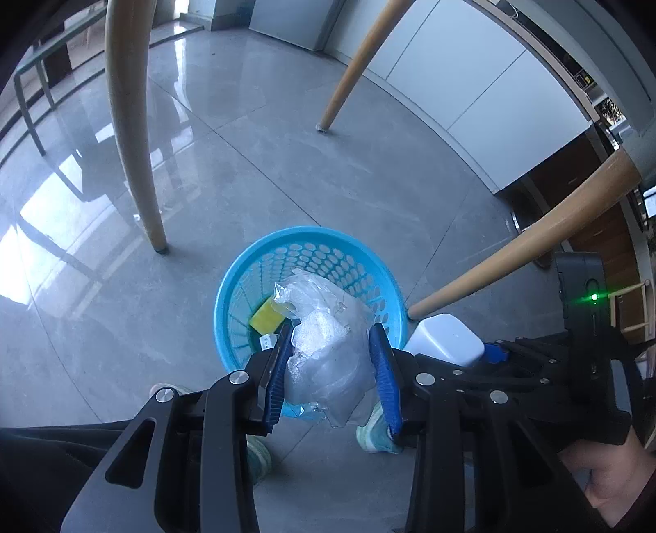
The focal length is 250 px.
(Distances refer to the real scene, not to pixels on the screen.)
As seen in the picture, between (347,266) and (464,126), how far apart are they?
3.140 ft

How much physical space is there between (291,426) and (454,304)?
587 millimetres

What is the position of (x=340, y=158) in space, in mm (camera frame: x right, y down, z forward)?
(31, -357, 742)

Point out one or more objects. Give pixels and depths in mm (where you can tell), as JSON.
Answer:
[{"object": "blue perforated basket", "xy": [246, 279]}, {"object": "yellow sponge", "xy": [265, 319], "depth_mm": 508}, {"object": "crumpled clear plastic bag", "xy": [328, 348]}, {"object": "container", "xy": [445, 340], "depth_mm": 173}]

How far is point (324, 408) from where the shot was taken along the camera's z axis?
0.09 m

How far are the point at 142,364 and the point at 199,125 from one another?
27.48 inches

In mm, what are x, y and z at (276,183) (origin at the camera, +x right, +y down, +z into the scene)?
(-147, -234, 641)

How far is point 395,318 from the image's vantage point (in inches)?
14.43

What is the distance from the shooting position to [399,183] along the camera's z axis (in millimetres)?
792

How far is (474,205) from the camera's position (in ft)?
3.00

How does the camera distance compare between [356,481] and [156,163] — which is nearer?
[356,481]

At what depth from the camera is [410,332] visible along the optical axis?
0.64 meters

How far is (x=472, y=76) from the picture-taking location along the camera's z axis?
2.162 ft

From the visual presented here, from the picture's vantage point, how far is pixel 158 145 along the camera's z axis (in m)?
0.56

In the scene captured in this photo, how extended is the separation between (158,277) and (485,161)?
129.0 centimetres

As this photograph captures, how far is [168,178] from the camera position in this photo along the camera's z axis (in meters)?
0.54

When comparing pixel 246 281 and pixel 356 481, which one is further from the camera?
pixel 356 481

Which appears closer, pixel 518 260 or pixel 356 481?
pixel 518 260
